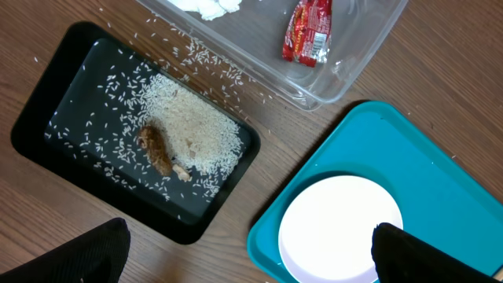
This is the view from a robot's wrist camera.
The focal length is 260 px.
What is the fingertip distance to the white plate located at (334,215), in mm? 326
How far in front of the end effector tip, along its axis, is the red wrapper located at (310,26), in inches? 11.0
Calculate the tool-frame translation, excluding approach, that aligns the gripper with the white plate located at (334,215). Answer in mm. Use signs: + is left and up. [-123, -197]
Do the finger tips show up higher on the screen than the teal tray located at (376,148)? no
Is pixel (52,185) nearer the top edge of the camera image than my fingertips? yes
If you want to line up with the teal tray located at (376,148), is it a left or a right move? right
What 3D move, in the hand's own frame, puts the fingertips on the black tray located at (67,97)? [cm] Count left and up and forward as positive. [+25.0, -2.3, +26.0]
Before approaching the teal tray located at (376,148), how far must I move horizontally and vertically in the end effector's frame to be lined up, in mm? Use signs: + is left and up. [-183, -103]
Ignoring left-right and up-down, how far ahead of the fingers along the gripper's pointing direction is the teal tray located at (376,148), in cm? 26.5
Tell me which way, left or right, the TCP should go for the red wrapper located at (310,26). right
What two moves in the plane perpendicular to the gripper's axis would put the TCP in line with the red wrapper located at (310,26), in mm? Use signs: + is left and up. [-71, +63]
